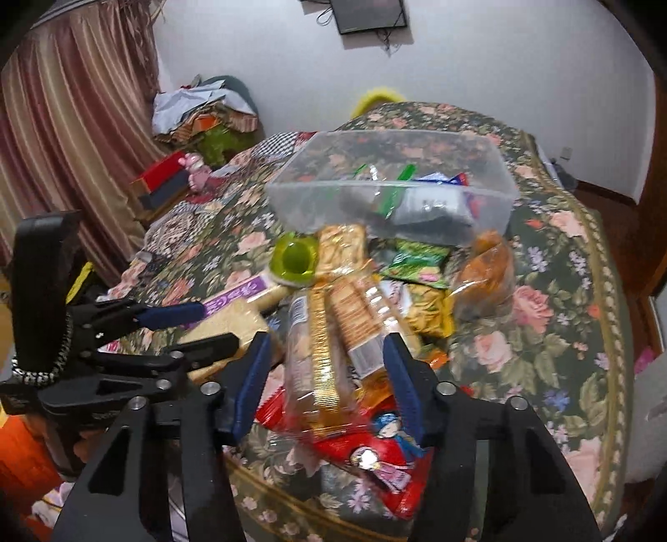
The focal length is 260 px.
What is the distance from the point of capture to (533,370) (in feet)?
0.468

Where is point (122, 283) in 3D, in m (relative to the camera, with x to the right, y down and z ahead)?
(-0.766, 0.026, 0.749)

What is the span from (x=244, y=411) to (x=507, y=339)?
19.9cm

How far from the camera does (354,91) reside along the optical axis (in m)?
1.290

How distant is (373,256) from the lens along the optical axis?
10.43 inches

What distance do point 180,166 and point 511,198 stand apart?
1.302m

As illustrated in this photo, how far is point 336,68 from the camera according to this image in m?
1.196

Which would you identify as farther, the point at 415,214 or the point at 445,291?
the point at 415,214

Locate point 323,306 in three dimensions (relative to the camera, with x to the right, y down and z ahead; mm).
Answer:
(-2, 22, 186)

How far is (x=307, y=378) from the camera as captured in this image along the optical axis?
5.31 inches

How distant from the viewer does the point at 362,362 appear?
5.74 inches

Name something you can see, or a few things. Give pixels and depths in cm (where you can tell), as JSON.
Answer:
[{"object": "clear plastic box", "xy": [492, 175]}, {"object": "curtain", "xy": [63, 125]}, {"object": "red packet", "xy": [375, 459], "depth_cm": 11.1}]

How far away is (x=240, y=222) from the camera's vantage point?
1.197ft

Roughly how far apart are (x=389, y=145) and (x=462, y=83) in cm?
135.6

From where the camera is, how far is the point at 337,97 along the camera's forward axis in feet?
4.423

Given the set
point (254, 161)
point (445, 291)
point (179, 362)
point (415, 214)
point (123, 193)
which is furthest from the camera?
point (123, 193)

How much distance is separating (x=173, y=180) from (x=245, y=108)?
2.597ft

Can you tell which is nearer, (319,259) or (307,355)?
(307,355)
